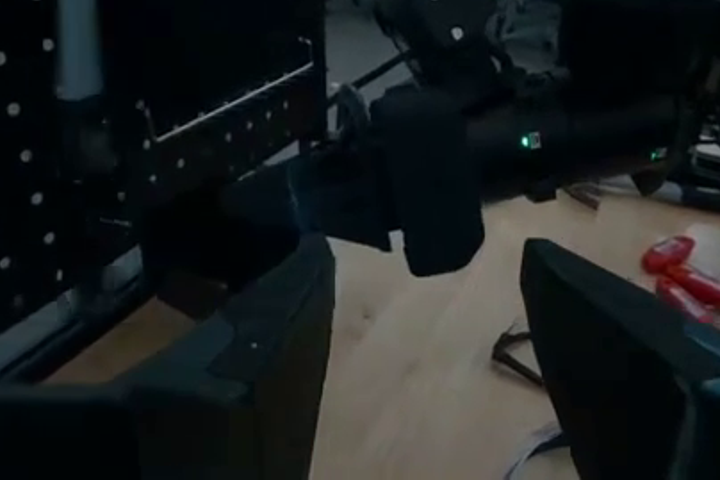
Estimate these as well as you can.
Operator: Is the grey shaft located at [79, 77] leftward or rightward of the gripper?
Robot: Left
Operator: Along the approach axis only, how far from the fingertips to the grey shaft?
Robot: 0.285 m
